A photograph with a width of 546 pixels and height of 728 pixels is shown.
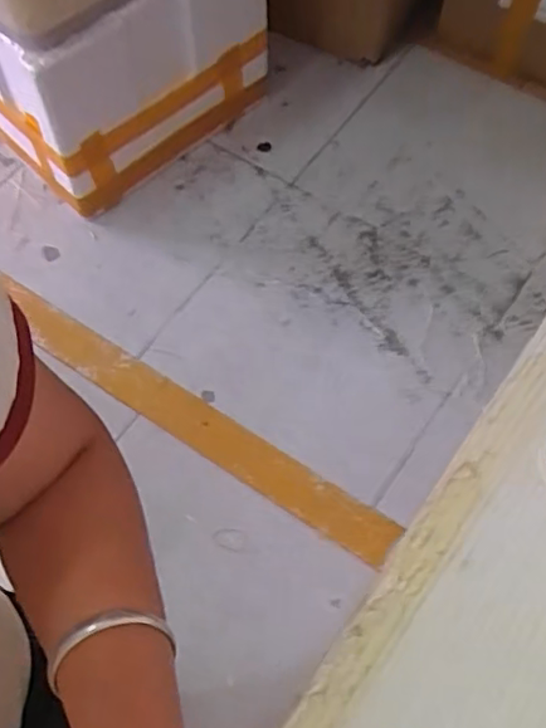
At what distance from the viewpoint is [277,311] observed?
125.1 cm

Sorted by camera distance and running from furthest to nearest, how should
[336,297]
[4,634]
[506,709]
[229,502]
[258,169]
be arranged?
[258,169]
[336,297]
[229,502]
[4,634]
[506,709]

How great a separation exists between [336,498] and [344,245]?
46.9 cm

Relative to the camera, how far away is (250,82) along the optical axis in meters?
1.51

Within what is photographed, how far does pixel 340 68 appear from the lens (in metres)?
1.56

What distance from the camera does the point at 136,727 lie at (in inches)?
10.46

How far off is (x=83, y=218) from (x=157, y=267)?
7.09 inches

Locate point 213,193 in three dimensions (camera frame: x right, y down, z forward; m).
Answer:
(-0.111, -0.314, 1.385)

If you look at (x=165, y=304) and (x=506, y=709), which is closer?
(x=506, y=709)

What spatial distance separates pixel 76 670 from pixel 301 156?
124.4 centimetres

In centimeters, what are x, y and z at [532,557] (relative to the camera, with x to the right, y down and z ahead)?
(11.5, 8.6, 32.1)

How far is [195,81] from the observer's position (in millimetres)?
1332

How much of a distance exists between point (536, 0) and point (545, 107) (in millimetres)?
187

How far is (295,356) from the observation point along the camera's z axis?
120.9cm

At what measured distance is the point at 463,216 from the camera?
52.72 inches

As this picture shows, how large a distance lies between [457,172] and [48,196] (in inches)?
29.99

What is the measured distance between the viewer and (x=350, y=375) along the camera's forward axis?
1191mm

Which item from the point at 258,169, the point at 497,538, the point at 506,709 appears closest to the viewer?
the point at 506,709

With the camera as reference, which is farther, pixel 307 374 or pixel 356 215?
pixel 356 215

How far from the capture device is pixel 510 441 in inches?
13.78

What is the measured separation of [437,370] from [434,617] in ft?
2.98

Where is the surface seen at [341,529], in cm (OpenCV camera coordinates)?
(10.2, 24.8, 107.1)

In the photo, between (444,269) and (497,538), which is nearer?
(497,538)
